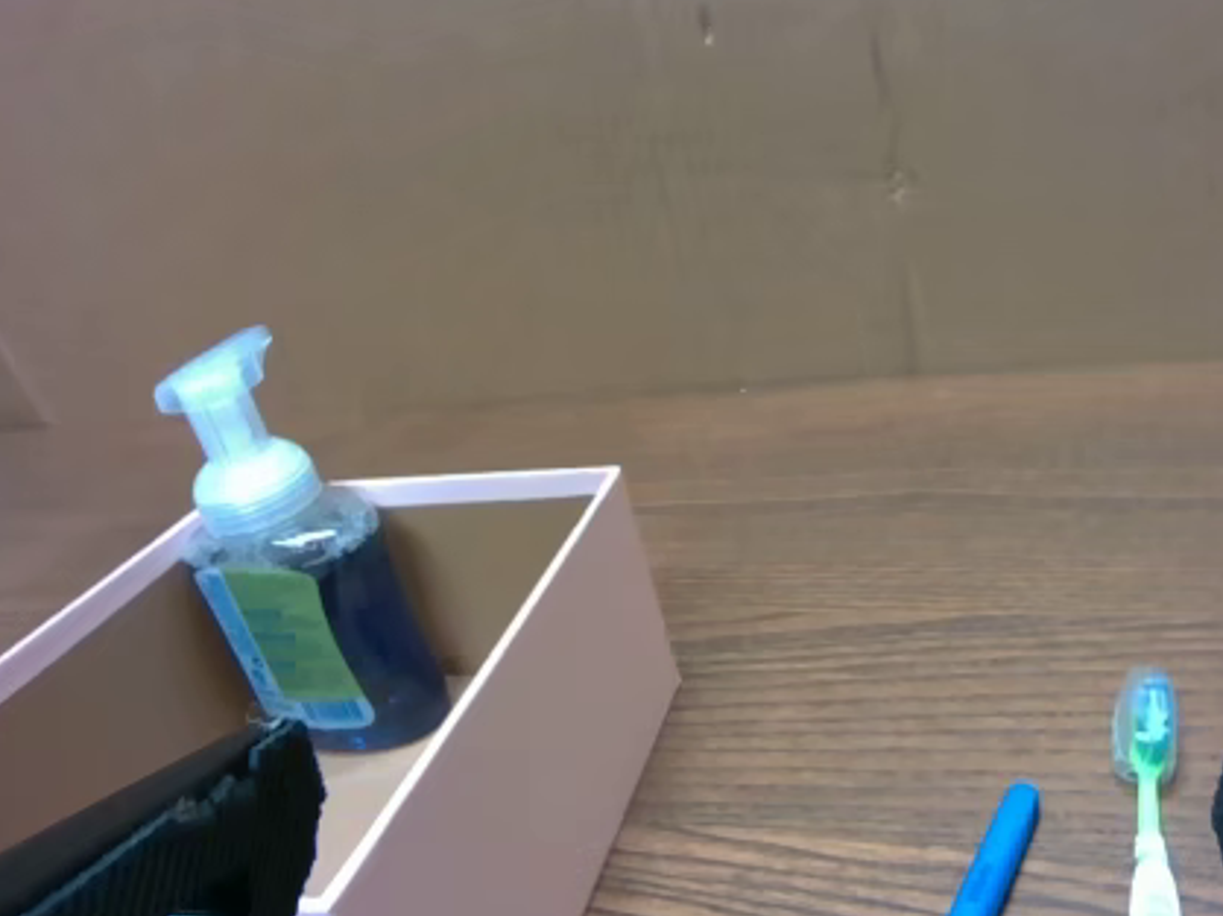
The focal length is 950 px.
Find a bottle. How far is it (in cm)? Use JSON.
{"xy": [285, 554], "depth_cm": 35.2}
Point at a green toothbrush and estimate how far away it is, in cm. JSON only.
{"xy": [1145, 706], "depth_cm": 31.2}
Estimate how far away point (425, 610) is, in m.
0.410
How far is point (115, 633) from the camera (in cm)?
34.5
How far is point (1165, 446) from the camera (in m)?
0.498
